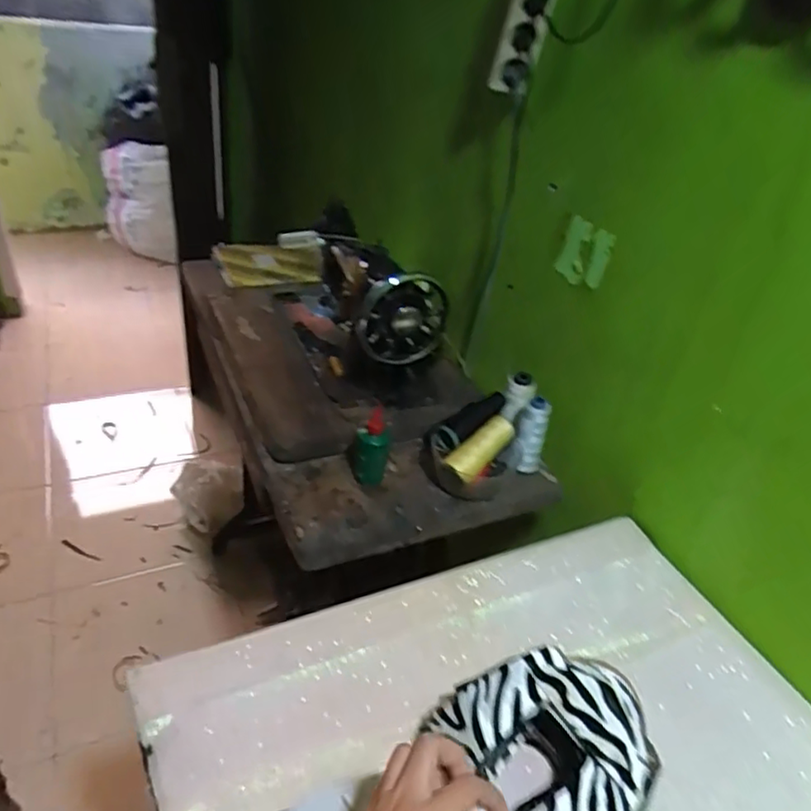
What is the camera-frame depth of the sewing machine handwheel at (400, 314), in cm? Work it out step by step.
Edges: (352, 324), (446, 324)
Actual span across the line of sight ≈ 13.2 cm
Apparent span = 446 - 352 = 94 px
Focal length ≈ 630 px
Distance from the camera = focal length · actual span / apparent span = 630 · 13.2 / 94 = 88.5 cm
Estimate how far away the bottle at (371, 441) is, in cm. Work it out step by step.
Edges: (376, 407), (368, 486)
Actual span across the line of sight ≈ 10.7 cm
Apparent span = √((376 - 368)² + (486 - 407)²) = 79 px
Distance from the camera = focal length · actual span / apparent span = 630 · 10.7 / 79 = 85.3 cm
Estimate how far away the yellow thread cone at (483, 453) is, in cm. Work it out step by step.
Edges: (455, 473), (511, 423)
Actual span across the line of sight ≈ 10.3 cm
Apparent span = √((511 - 455)² + (473 - 423)²) = 75 px
Distance from the camera = focal length · actual span / apparent span = 630 · 10.3 / 75 = 86.5 cm
